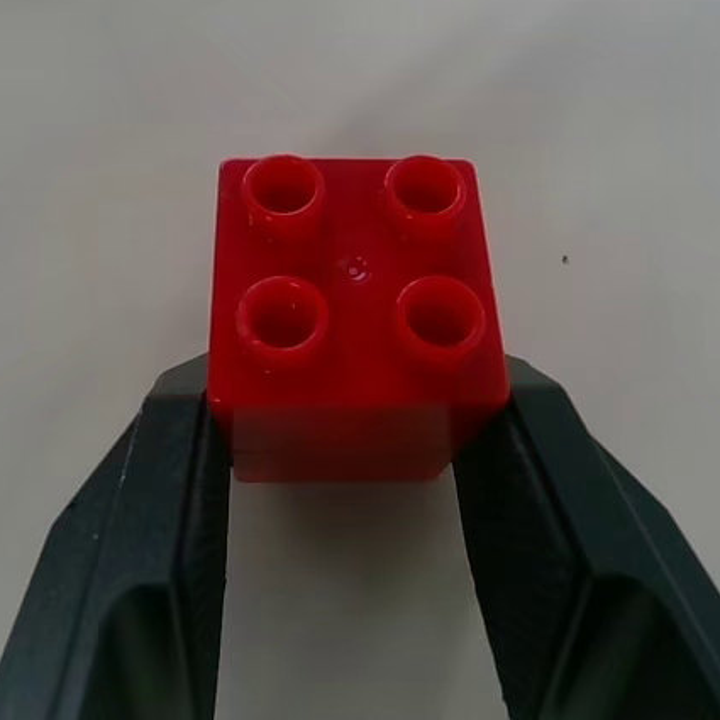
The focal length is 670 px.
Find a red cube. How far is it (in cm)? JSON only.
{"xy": [358, 365], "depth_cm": 7.2}
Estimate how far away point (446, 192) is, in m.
0.08
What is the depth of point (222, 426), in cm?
7.6
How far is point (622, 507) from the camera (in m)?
0.06
